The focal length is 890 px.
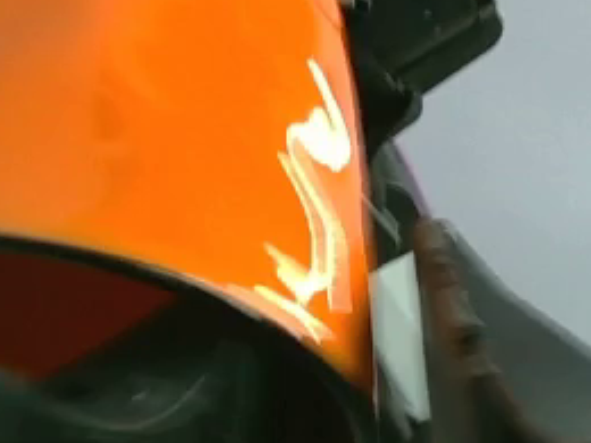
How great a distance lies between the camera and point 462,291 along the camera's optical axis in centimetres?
10.6

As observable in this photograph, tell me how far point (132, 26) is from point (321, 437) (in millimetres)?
58

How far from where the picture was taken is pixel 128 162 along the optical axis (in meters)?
0.094

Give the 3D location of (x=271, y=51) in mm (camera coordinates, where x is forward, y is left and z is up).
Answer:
(118, 3, 23)

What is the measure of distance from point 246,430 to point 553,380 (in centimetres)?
2.9

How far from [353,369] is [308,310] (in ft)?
0.035

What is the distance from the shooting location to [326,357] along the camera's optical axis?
0.100 metres

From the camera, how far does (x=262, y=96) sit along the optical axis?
0.365 feet

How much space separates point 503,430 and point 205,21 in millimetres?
67

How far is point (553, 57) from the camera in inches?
32.22

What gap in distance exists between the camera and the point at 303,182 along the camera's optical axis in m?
0.109

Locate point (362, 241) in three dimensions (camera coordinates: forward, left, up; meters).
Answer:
(0.120, -0.009, -0.003)

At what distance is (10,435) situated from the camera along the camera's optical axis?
0.039 m

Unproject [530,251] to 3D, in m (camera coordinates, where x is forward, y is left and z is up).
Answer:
(0.866, -0.232, -0.029)

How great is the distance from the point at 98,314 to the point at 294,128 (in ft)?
0.177

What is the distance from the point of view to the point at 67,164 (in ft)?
0.300

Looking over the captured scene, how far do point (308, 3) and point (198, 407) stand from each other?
7.7cm

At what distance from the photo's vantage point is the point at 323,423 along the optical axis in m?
0.117
